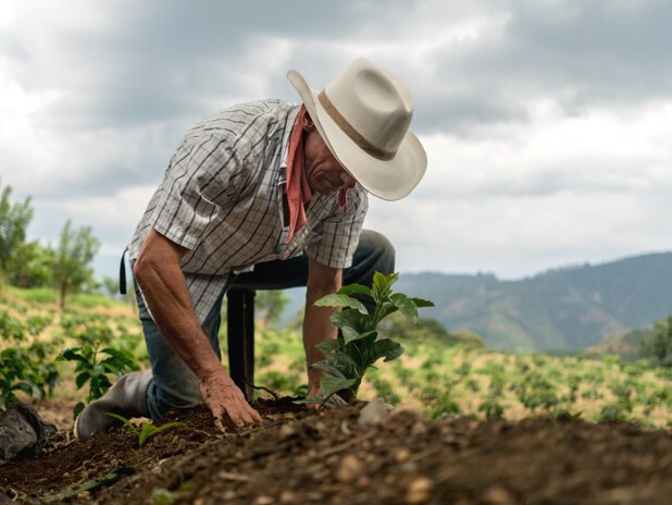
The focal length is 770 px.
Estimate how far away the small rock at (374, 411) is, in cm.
194.1
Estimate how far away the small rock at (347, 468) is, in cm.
149.4
